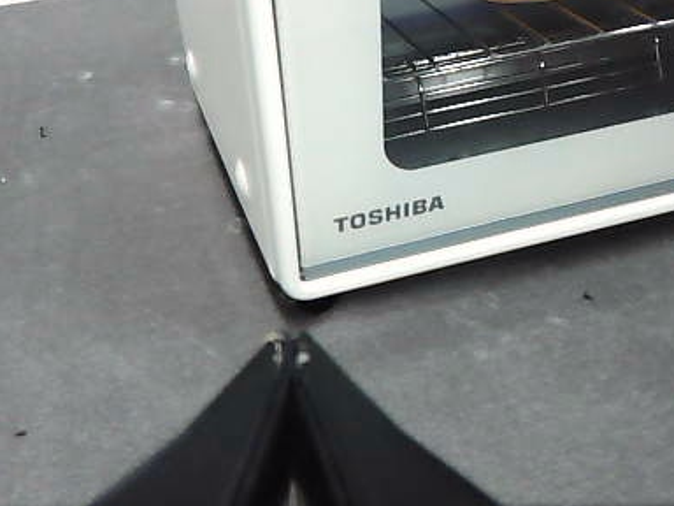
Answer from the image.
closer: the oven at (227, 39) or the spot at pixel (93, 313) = oven at (227, 39)
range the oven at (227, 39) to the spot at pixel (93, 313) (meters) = 0.132
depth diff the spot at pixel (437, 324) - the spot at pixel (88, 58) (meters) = -0.241
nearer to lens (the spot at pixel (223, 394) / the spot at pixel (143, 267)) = spot at pixel (223, 394)
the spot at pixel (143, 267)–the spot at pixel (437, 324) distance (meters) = 0.132
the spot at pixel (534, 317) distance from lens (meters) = 0.312
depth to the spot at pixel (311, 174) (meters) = 0.260
